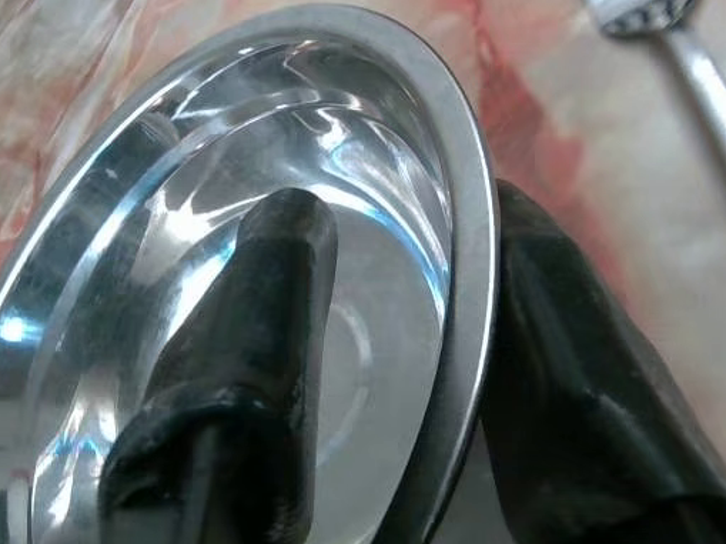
Tell me how far into the scene the bowl @ x=134, y=316 sits, measured from the camera.
=> It's about 0.163 metres away.
Depth estimate for the point at x=407, y=267, please.
=> Looks like 0.128 metres.
At what distance from the camera does the point at x=159, y=132 appear?
=> About 0.164 metres.
Is distance camera to the point at x=86, y=172 smaller than 0.087 metres? Yes or no?
=> No
Work out which of the point at x=180, y=24 and the point at x=454, y=37 is closer to the camera.
=> The point at x=454, y=37 is closest.
Find the real distance, not the image one, between the point at x=86, y=172 and the bowl @ x=134, y=316.
=> Estimated: 0.044 metres.
Could you estimate how far the point at x=237, y=0 is from the camera?
=> It's roughly 0.254 metres from the lens.
